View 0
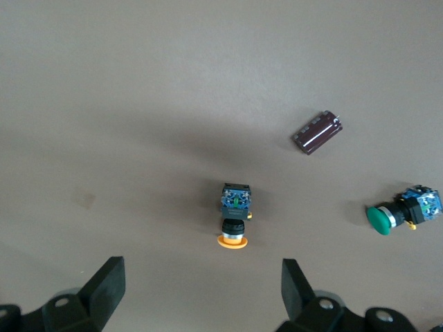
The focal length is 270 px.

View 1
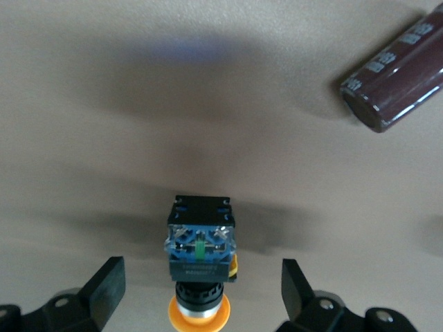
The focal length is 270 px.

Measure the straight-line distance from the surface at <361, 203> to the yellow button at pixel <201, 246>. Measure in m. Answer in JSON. {"value_m": 0.101}
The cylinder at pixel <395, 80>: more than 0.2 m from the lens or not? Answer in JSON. {"value": false}
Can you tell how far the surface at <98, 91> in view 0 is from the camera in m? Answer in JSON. {"value_m": 0.332}
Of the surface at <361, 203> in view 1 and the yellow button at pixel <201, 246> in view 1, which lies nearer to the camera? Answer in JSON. {"value": "yellow button at pixel <201, 246> in view 1"}
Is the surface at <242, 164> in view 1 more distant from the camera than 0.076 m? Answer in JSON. {"value": true}
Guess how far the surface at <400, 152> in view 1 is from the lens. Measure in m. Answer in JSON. {"value_m": 0.151}
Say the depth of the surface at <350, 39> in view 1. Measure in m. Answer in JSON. {"value_m": 0.125}
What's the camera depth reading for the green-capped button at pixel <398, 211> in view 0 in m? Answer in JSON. {"value_m": 0.330}
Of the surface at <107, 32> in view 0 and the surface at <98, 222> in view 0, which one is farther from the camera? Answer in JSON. {"value": "surface at <98, 222> in view 0"}
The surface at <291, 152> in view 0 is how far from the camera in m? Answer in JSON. {"value_m": 0.343}
